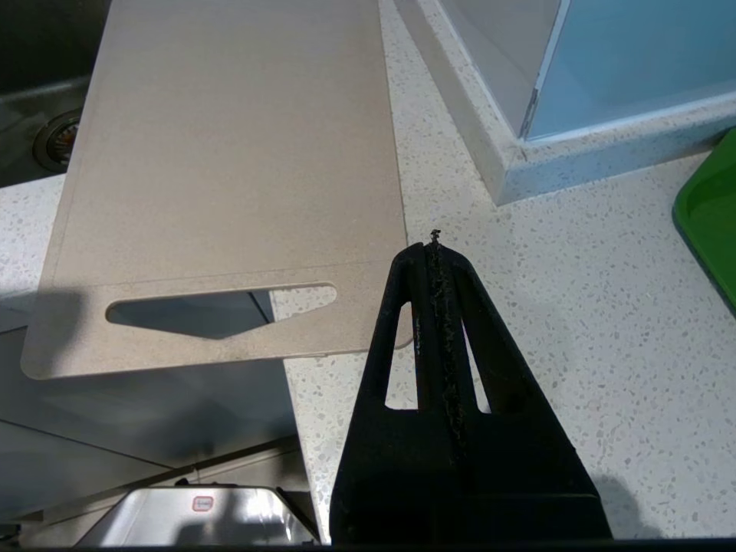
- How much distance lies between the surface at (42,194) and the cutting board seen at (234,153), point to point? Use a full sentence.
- Measured in 3D, the distance from the surface at (42,194) to the cutting board seen at (234,153) is 149 mm.
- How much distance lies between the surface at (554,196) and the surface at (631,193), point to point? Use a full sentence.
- Measured in 3D, the distance from the surface at (554,196) to the surface at (631,193) is 56 mm.
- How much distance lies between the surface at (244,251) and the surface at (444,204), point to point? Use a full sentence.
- Measured in 3D, the distance from the surface at (244,251) to the surface at (444,204) is 143 mm.
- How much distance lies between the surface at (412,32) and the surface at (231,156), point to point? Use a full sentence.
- Measured in 3D, the distance from the surface at (412,32) to the surface at (231,156) is 186 mm.
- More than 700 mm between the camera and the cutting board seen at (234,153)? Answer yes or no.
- no
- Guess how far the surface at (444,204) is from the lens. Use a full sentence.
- As far as I can tell, the surface at (444,204) is 352 mm from the camera.
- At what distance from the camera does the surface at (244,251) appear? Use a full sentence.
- The surface at (244,251) appears at a camera distance of 339 mm.
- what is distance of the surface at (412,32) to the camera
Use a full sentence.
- The camera's distance to the surface at (412,32) comes out to 415 mm.
